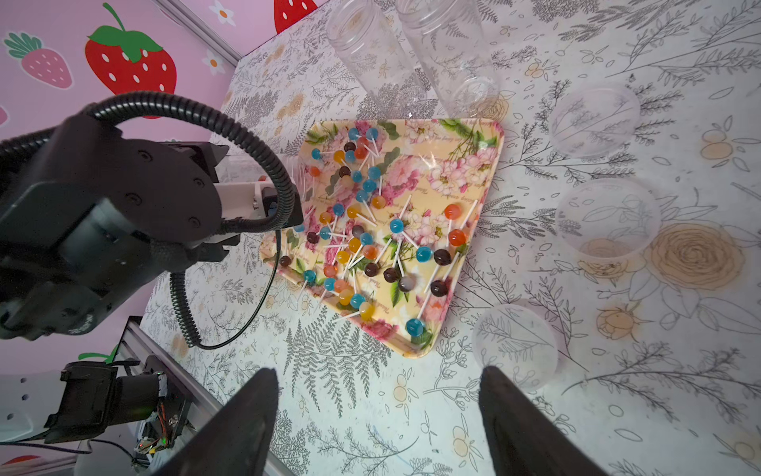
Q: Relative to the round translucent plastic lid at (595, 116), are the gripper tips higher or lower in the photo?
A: The gripper tips are lower in the photo.
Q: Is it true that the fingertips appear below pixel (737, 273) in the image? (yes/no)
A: Yes.
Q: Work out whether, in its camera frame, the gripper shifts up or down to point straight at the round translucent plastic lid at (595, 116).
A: In the camera picture, the jaws need to travel toward the round translucent plastic lid at (595, 116) by going up.
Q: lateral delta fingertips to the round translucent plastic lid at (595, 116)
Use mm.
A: The side offset from the fingertips to the round translucent plastic lid at (595, 116) works out to 174 mm to the right.
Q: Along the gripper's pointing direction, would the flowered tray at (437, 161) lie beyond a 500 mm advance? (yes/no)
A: No.
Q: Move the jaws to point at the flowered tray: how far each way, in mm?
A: Getting the TCP in line with the flowered tray takes 63 mm to the right and 26 mm up.
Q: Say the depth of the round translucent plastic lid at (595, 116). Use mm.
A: The image puts the round translucent plastic lid at (595, 116) at a depth of 212 mm.
